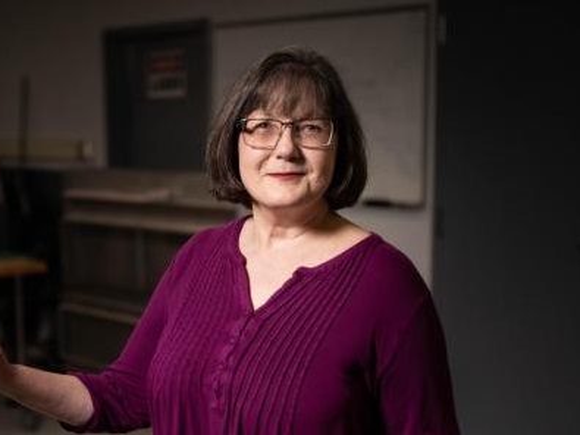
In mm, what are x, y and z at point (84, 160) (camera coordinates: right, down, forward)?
(-1145, -316, 5022)

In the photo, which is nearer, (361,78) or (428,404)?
(428,404)

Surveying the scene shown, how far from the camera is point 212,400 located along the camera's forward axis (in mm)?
1150

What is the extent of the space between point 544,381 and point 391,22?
1409mm

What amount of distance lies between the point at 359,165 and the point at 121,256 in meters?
3.26

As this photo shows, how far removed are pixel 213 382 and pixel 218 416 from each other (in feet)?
0.14

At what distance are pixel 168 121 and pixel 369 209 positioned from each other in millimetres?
1436

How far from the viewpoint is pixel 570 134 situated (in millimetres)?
2840

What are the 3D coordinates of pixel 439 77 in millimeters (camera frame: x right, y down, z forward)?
(500, -472, 3149)

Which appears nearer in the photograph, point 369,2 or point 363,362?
point 363,362

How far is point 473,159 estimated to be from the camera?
10.0 feet

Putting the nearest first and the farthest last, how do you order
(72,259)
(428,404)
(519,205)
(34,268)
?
(428,404) < (519,205) < (34,268) < (72,259)

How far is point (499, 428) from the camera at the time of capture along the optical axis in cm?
309

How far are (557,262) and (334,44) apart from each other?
130 centimetres

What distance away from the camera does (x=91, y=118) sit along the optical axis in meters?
4.95

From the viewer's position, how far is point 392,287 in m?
1.11

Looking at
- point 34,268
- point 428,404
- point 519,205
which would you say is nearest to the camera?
point 428,404

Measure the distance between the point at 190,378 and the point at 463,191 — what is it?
2070mm

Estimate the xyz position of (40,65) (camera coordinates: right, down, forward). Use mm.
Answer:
(-1452, -888, 5217)

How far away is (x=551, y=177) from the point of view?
2.89 meters

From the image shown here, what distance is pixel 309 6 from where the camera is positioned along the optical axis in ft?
12.4

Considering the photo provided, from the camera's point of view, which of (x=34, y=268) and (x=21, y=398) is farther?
(x=34, y=268)

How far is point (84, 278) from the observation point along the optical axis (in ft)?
14.9
